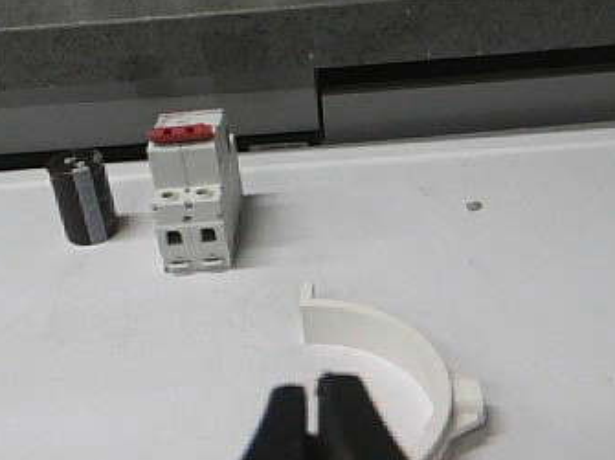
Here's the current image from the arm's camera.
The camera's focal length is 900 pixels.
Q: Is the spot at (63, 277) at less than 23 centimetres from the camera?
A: no
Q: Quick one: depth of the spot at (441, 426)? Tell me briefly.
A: 32.8 centimetres or so.
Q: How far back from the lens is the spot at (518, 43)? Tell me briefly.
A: Somewhere near 52.1 centimetres.
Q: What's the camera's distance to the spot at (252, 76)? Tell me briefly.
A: Roughly 55.7 centimetres.
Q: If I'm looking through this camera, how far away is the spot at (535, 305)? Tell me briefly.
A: Roughly 41.1 centimetres.
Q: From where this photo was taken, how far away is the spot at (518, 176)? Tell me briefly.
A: About 51.4 centimetres.
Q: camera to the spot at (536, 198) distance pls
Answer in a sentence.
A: That's 49.1 centimetres.
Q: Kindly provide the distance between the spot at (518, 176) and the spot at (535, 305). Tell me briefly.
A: Straight line: 12.3 centimetres.
